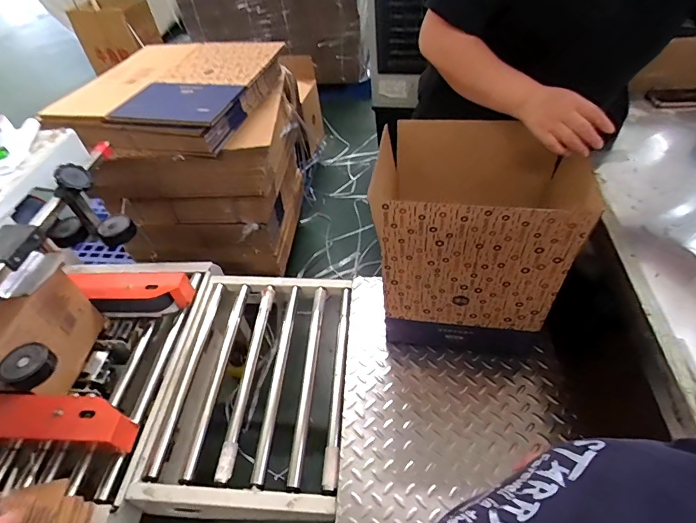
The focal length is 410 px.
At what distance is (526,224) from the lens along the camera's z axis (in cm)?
61.2

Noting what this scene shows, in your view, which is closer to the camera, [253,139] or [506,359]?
[506,359]

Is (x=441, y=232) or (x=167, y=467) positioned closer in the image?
(x=441, y=232)

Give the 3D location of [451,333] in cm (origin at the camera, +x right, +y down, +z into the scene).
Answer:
(21.9, 15.3, 87.1)

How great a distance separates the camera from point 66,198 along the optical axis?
81.7cm

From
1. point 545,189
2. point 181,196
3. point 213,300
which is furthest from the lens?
point 181,196

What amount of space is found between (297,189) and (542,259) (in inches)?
42.94

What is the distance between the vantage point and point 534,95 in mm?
569

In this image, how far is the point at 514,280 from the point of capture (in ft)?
2.331

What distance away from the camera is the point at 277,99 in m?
1.218

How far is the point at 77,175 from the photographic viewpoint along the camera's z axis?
31.83 inches

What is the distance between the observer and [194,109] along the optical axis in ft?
3.521

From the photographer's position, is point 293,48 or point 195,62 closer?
point 195,62

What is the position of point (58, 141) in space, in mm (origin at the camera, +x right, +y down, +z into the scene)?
(-608, -251, 867)

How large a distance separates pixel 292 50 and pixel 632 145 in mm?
1703

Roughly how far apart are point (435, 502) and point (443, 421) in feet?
0.476

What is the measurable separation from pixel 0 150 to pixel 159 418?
652 millimetres

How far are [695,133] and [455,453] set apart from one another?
2.558ft

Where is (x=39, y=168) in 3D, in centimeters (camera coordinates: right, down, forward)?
(-61.8, -18.7, 82.5)

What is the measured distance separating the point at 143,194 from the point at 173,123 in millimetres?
302

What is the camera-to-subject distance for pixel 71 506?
687mm

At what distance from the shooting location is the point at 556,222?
1.944 feet

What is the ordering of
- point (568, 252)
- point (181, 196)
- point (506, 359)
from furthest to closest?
point (181, 196)
point (506, 359)
point (568, 252)
